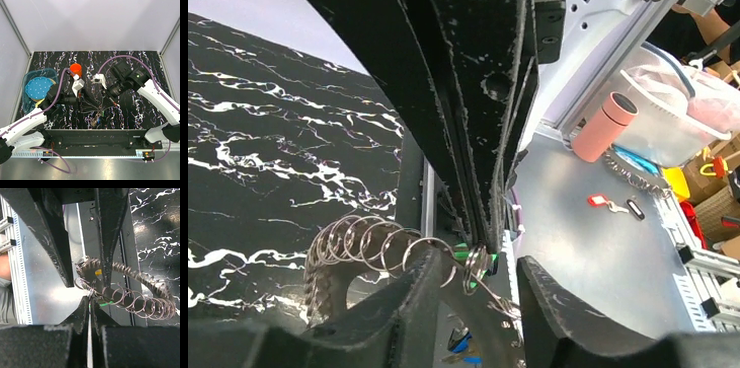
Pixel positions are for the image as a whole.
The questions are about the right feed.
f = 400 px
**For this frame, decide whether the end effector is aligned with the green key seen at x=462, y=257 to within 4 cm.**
yep

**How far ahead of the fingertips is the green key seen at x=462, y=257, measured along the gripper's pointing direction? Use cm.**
That'd be 1.3 cm.

